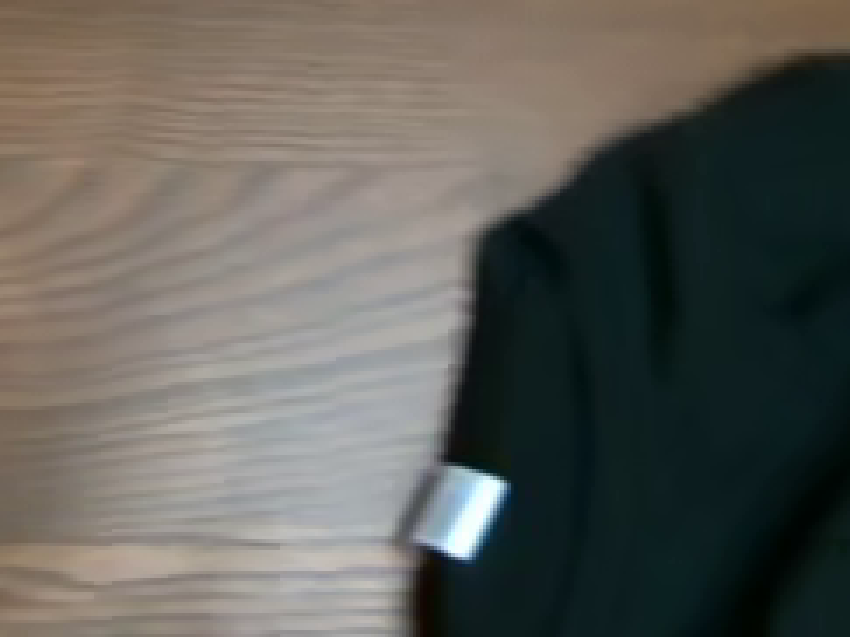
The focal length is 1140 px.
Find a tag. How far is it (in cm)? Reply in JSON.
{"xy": [463, 512], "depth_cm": 35.1}
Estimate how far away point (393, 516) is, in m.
0.37
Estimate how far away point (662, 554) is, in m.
0.37
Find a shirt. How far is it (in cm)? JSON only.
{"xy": [795, 404], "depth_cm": 39.7}
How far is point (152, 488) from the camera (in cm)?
35.5
